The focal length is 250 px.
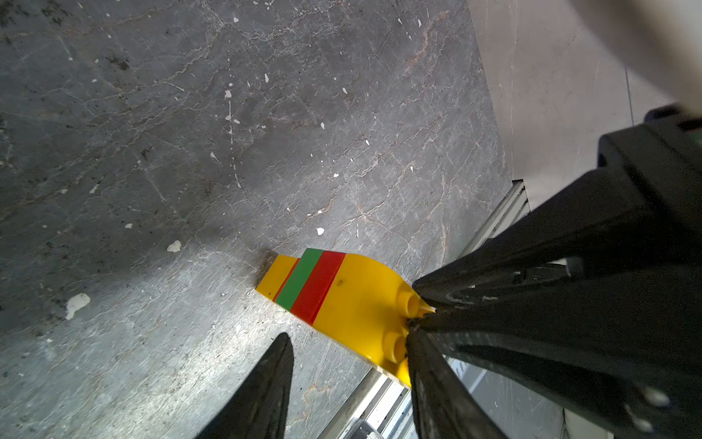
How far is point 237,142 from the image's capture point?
0.634 feet

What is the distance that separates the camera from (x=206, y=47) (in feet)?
0.603

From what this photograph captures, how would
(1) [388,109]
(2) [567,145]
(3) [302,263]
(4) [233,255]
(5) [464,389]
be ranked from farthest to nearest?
(2) [567,145] > (1) [388,109] > (4) [233,255] > (3) [302,263] > (5) [464,389]

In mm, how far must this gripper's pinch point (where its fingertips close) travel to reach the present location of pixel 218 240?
133

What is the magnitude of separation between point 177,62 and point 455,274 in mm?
216

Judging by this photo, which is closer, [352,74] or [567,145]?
[352,74]

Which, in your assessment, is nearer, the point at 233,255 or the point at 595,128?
the point at 233,255

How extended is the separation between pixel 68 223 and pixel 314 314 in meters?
0.150

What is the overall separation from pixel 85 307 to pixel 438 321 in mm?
188

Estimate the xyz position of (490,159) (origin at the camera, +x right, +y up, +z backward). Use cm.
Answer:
(27.0, 9.1, -47.2)

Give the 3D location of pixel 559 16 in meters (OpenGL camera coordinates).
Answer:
(0.362, 0.312, -0.422)

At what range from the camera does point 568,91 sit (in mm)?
452

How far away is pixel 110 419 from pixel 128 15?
231 millimetres

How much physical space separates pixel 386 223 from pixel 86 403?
258 mm

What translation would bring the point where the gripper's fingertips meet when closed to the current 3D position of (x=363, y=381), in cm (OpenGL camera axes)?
(1.4, -11.6, -15.9)

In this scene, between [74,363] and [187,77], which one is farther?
[187,77]

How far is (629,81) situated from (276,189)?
58.0cm

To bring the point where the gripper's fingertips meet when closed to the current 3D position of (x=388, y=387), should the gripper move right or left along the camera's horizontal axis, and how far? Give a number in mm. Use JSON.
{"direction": "right", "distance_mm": 43}

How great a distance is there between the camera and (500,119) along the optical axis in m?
0.517

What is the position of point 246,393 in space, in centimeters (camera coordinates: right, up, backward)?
(-2.7, -4.6, -6.5)

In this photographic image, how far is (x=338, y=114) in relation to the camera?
0.255 meters

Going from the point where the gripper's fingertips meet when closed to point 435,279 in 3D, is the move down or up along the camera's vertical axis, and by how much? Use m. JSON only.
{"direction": "up", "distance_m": 0.023}

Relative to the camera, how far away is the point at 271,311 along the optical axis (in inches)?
7.89

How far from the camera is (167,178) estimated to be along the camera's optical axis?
165 millimetres

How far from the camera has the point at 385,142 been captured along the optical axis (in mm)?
296

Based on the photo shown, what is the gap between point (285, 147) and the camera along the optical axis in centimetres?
21.8

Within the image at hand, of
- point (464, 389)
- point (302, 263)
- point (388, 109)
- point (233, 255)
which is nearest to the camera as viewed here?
point (464, 389)
